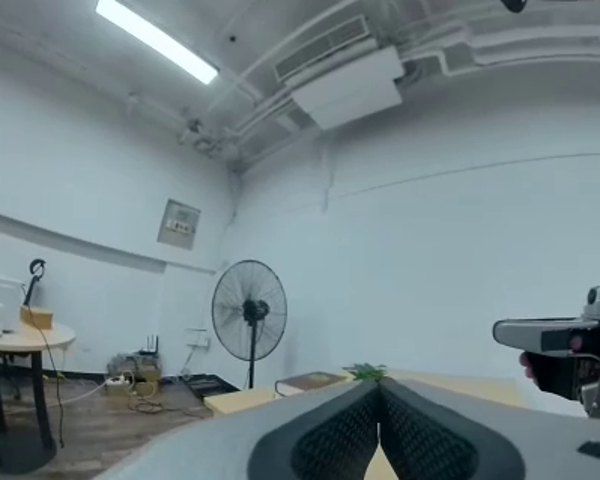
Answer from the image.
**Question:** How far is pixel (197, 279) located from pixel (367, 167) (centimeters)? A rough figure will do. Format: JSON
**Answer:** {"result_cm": 251}

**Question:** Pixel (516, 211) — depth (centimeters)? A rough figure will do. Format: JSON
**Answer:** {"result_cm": 99}

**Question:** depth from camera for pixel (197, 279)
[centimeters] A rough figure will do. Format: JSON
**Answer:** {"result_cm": 303}

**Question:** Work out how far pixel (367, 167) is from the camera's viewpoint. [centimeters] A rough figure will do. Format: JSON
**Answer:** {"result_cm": 194}

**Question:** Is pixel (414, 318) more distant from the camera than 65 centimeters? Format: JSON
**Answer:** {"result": true}

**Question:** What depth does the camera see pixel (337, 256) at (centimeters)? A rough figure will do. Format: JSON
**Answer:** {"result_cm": 186}

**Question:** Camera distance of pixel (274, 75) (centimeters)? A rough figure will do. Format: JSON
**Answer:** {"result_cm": 224}

